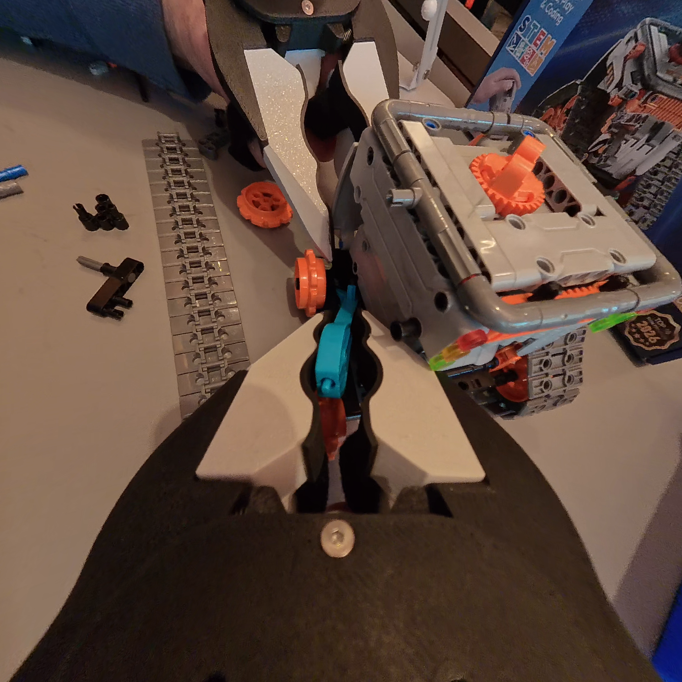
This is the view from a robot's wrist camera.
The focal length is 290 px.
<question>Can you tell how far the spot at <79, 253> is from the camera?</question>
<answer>17.2 cm</answer>
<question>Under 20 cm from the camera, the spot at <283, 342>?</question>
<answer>yes</answer>
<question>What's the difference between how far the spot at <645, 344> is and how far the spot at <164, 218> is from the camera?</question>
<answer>3.2 cm</answer>
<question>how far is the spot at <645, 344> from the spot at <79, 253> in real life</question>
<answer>40.5 cm</answer>
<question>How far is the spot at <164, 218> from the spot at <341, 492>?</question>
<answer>20.7 cm</answer>
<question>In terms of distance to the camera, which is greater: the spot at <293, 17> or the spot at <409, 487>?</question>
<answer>the spot at <293, 17></answer>
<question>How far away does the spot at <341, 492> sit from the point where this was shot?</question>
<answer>15.0 cm</answer>
